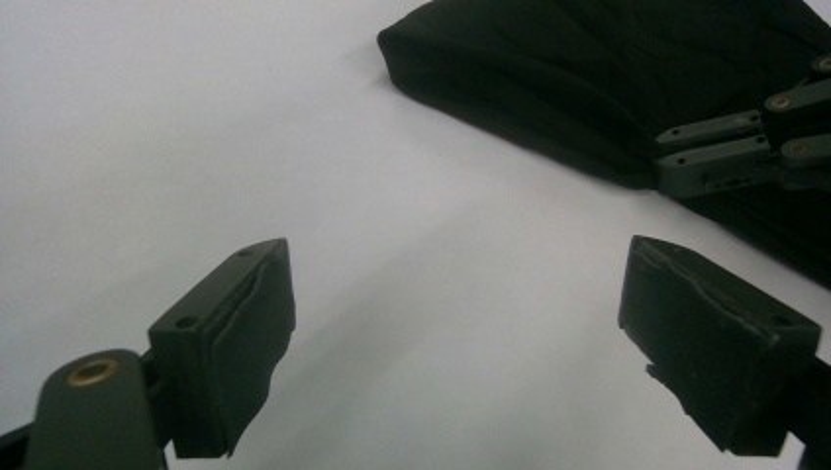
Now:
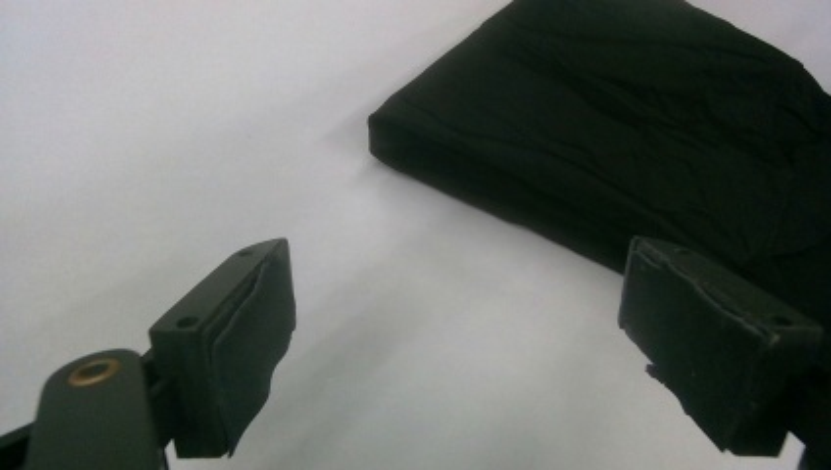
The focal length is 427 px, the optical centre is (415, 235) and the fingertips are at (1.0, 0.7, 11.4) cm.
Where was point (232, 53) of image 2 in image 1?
out of view
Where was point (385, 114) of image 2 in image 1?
[398, 31]
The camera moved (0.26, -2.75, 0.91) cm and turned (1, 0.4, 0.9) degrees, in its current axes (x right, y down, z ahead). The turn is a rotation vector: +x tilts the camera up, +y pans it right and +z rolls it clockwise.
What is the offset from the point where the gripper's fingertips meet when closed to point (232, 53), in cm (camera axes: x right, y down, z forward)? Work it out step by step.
Same point in image 1: out of view, so can't triangulate
Depth by eye ~ 19.4 cm
Right of the camera = (x - centre x) * depth / focal length = (232 - 415) * 19.4 / 427 = -8.3 cm
Down from the camera = (y - centre y) * depth / focal length = (53 - 235) * 19.4 / 427 = -8.3 cm
From the fingertips = (right, down, depth) - fingertips = (-8.3, -8.3, 19.4) - (1.0, 0.7, 11.4) = (-9.3, -9.0, 8.0) cm
Would the fingertips close on that exact spot? no
